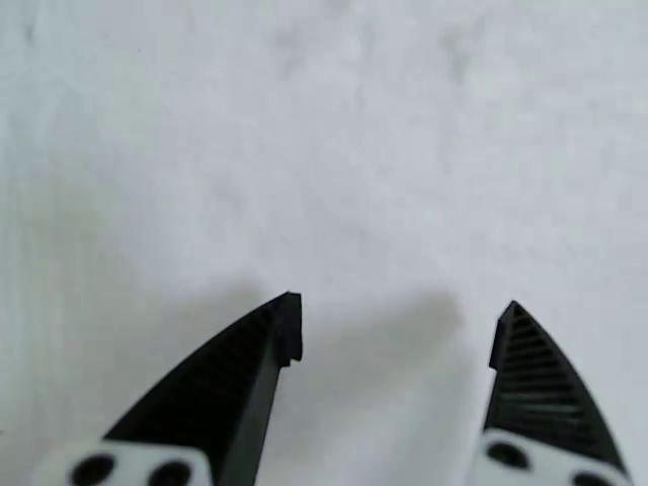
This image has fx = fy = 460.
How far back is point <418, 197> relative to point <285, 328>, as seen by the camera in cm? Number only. 2.6
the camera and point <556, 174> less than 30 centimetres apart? Yes.
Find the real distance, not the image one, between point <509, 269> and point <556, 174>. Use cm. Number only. 3.3
